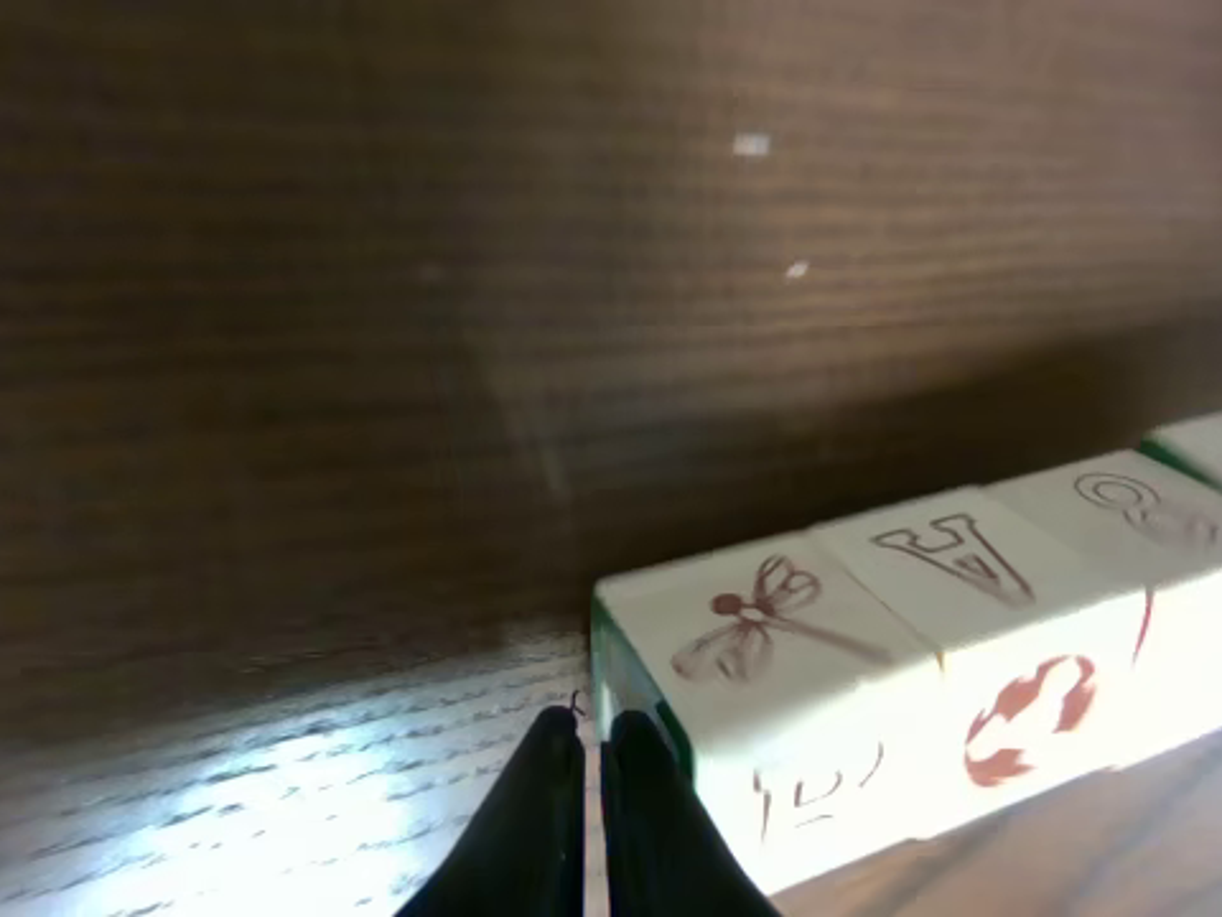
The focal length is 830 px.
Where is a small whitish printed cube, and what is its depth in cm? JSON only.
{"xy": [1029, 620], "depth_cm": 9.3}
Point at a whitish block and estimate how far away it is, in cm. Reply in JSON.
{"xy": [1220, 561], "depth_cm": 10.4}
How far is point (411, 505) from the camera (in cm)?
9.6
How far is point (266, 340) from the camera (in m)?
0.084
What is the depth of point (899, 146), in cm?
11.5
